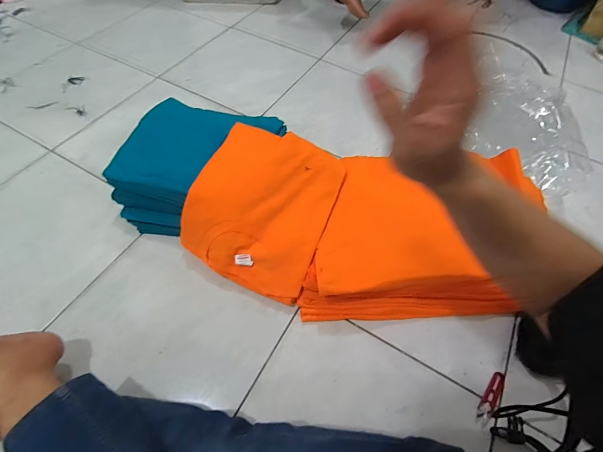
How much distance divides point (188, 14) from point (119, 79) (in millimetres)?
459

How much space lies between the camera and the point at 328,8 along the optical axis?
1270 mm

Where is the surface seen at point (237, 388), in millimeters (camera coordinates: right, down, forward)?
(-115, 292, 545)

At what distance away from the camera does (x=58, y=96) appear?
94.8 centimetres

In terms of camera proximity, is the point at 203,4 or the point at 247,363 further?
the point at 203,4

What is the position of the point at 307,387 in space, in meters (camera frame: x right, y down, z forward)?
(0.011, 0.293, 0.550)

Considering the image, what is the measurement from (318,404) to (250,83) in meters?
0.924

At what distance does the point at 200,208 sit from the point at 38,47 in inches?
43.06

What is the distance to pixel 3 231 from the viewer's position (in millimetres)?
696

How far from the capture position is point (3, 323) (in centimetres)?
58.0

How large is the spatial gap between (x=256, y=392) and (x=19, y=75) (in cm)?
124.9

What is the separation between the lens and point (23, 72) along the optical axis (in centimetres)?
101.3

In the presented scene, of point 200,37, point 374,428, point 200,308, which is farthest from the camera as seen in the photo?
point 200,37

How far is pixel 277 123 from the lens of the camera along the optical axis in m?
0.716

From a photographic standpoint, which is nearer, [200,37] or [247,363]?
[247,363]

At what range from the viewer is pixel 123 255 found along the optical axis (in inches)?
26.36

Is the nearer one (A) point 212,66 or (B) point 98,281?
(B) point 98,281

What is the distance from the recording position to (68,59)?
1.062 m

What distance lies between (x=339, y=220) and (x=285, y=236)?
11.4 cm

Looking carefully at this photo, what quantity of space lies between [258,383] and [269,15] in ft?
4.456

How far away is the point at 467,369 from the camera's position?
57.6 centimetres

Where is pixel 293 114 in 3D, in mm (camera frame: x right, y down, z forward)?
(-27, -357, 969)

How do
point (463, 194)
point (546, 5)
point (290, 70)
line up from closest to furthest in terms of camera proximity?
point (463, 194) → point (290, 70) → point (546, 5)
